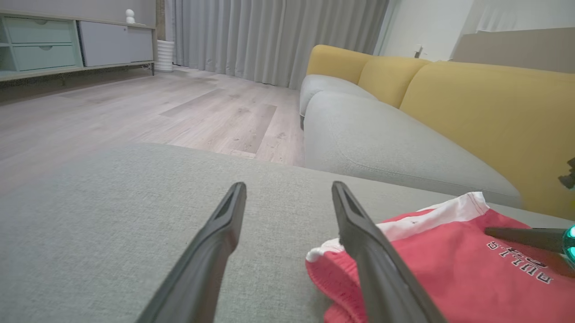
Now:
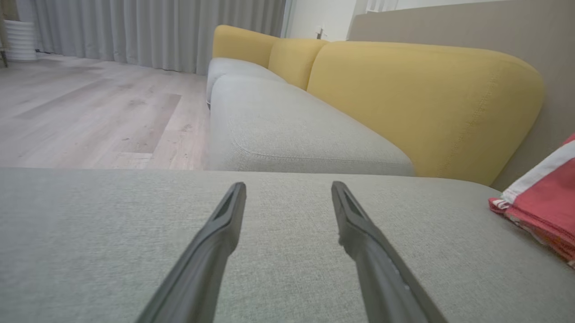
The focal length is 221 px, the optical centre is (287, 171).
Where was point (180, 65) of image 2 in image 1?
[276, 80]
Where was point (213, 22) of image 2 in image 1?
[311, 41]
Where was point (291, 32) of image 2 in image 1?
[386, 50]
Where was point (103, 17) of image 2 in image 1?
[222, 38]
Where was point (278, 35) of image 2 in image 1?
[371, 52]
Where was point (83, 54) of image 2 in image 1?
[203, 68]
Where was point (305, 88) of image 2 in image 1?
[398, 106]
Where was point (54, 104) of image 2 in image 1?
[186, 106]
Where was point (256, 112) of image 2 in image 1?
[358, 128]
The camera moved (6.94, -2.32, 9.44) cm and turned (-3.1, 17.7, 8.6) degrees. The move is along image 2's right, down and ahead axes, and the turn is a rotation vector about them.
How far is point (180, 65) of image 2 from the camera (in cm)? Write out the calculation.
In image 1: (276, 80)
Lens distortion: small
With the camera's turn undone = (276, 80) rotated by (3.1, -17.7, -8.6) degrees = (187, 66)
Parallax in x = 187 - 180 = 7 px, too small to triangulate
Depth by eye ≈ 298.6 cm
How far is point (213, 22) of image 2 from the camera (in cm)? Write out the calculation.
In image 1: (311, 41)
Lens distortion: small
With the camera's turn undone = (311, 41) rotated by (3.1, -17.7, -8.6) degrees = (220, 23)
Parallax in x = 220 - 213 = 7 px, too small to triangulate
Depth by eye ≈ 286.2 cm
